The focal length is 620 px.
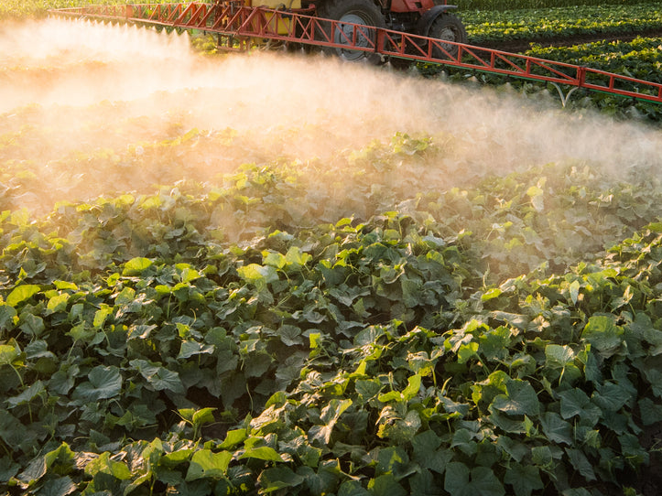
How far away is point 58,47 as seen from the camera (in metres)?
17.3

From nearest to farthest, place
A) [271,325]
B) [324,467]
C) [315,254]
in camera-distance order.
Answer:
[324,467] → [271,325] → [315,254]

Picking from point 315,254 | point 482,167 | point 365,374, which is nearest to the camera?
point 365,374

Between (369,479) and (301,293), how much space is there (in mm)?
1692

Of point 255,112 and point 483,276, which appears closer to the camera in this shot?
point 483,276

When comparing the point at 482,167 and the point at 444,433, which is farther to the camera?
the point at 482,167

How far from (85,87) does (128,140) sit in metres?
6.12

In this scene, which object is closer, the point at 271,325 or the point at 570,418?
the point at 570,418

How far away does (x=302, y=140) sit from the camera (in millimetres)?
7792

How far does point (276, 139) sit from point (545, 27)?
1855cm

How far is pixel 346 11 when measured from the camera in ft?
38.5

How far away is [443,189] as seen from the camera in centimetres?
658

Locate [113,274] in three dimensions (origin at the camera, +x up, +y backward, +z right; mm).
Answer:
(-186, -4740, -1616)

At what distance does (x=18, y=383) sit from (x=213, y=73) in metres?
10.0

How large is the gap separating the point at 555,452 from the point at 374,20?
10.7m

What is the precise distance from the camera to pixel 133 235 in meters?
5.46

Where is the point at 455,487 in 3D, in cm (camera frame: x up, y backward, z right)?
(-110, -290, 58)

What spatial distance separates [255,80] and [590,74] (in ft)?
23.0

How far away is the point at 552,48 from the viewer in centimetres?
1695

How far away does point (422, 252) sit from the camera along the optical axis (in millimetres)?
4887

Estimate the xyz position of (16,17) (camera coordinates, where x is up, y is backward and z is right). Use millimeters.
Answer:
(8553, -23069, -11560)

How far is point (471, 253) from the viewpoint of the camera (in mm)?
5093

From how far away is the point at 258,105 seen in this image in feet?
30.4
